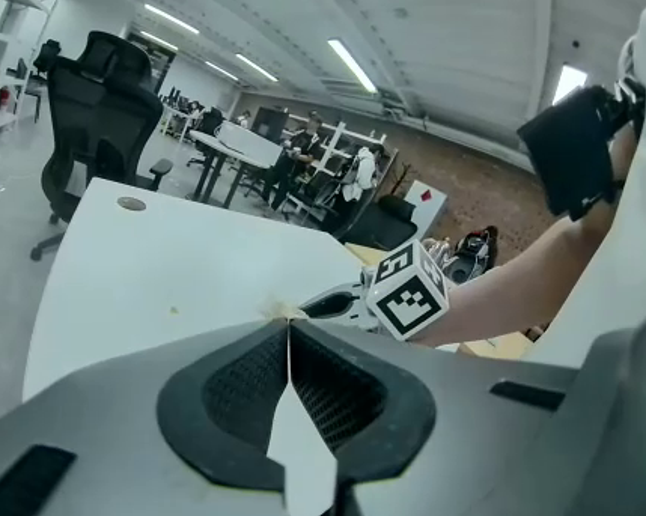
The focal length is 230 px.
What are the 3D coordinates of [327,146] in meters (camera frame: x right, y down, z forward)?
(0.136, -2.136, 4.064)

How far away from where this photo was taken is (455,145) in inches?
130.71

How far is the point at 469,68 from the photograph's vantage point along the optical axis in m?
1.868

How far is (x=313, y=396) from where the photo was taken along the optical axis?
4.00 inches

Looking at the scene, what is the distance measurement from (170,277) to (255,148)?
2268 millimetres

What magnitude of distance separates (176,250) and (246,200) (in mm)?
3185

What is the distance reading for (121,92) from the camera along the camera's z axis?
0.431 m

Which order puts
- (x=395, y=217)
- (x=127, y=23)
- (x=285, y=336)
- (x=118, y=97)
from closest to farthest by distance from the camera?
(x=285, y=336) < (x=118, y=97) < (x=395, y=217) < (x=127, y=23)

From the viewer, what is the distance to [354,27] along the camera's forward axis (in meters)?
1.779

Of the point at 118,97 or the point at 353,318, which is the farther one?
the point at 118,97

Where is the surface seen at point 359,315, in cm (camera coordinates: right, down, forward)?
(4.4, 7.0, 28.3)

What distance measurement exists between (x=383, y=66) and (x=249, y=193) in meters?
2.882

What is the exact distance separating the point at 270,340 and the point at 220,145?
7.842 feet

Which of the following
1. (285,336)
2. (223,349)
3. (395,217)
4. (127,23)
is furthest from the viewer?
(127,23)

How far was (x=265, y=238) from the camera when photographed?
57.1 cm

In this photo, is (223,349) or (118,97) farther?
(118,97)

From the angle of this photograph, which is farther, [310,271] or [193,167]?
[193,167]

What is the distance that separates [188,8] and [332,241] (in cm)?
516.0

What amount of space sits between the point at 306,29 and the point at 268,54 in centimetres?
163.8

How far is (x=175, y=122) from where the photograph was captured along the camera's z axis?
410.2 cm

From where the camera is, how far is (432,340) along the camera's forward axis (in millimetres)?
273

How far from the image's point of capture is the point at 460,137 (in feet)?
10.045

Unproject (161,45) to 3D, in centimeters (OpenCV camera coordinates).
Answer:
(-362.9, -482.1, 296.2)
